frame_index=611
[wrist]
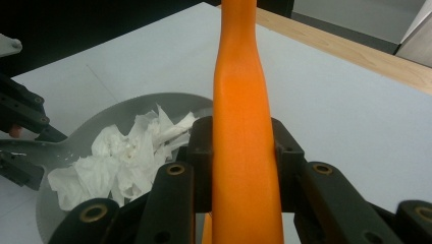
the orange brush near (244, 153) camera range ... 7.8 cm
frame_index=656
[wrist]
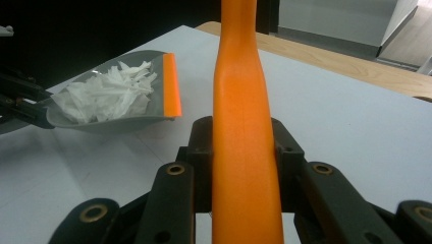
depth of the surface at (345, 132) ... 27.7 cm
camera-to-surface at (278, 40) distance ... 51.2 cm
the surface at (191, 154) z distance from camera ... 7.6 cm
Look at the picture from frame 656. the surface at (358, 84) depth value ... 33.6 cm
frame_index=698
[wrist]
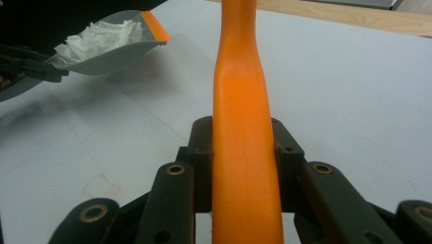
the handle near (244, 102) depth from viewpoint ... 8.9 cm
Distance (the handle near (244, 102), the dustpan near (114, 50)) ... 23.6 cm
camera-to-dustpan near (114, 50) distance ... 26.6 cm
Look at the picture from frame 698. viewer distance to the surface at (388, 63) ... 26.6 cm
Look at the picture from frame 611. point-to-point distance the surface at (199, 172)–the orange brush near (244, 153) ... 1.7 cm
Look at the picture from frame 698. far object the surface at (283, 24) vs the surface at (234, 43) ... the surface at (283, 24)
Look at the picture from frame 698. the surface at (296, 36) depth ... 34.8 cm
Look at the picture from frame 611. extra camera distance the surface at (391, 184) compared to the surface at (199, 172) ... 13.1 cm
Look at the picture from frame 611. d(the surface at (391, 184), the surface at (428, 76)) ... 23.4 cm
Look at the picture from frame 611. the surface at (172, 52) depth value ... 37.9 cm
